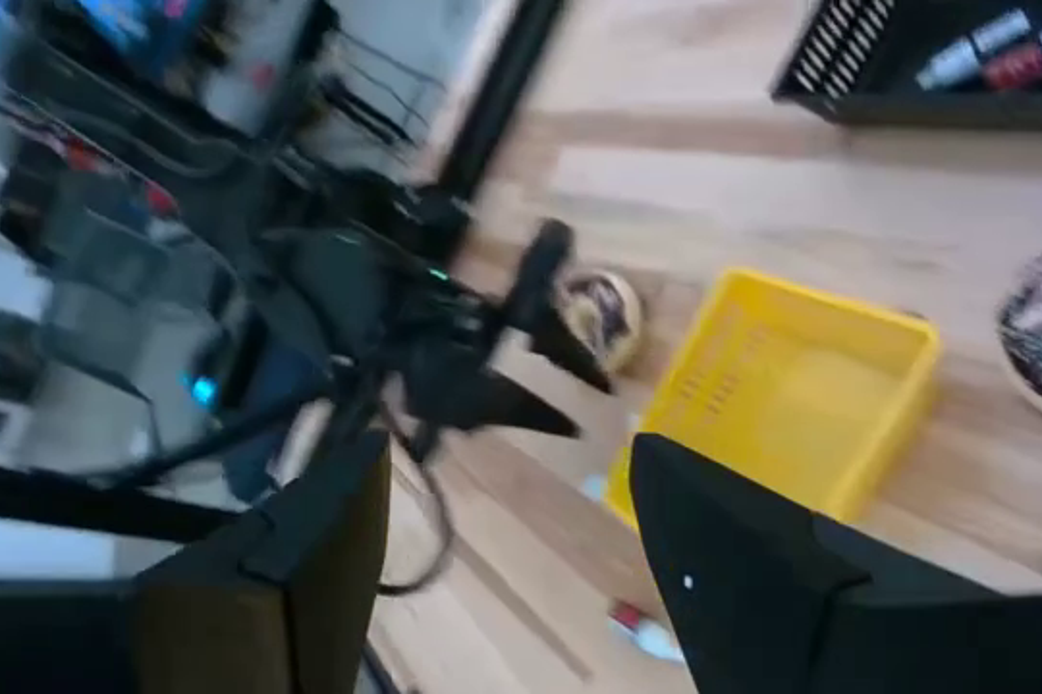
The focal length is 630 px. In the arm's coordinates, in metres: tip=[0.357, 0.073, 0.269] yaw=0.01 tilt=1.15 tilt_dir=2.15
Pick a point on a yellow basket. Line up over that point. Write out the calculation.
Yellow basket: pixel (794, 394)
Where the gripper would land: (992, 603)
Error right in the image ≈ -0.052 m
Error up in the image ≈ 0.117 m
Image right, in the arm's axes = (cos(yaw), sin(yaw)) = (cos(0.01), sin(0.01)) = (1.000, 0.010)
Image up, in the arm's axes = (-sin(yaw), cos(yaw)) = (-0.010, 1.000)
Move = error right × image right + error up × image up = -0.052 × (1.000, 0.010) + 0.117 × (-0.010, 1.000) = (-0.053, 0.116) m
New position = tip + move = (0.357, 0.073) + (-0.053, 0.116) = (0.304, 0.189) m
Distance to move = √((-0.053)² + 0.116²) = 0.128 m
Lined up already (within 0.02 m)? 0.128 ≥ 0.02, so no
